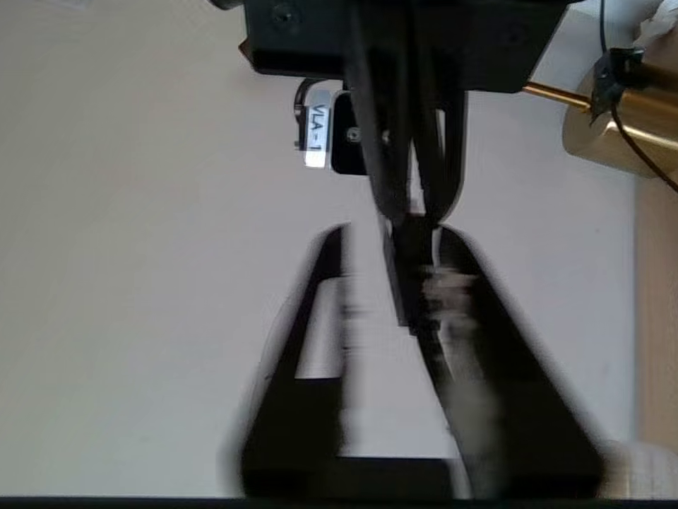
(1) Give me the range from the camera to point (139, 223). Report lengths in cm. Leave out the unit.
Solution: 46.8
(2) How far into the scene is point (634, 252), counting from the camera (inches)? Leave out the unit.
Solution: 20.9
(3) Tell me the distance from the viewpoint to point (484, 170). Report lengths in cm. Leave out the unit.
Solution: 54.4
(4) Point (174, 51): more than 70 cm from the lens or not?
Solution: No
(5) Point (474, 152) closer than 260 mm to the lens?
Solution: No
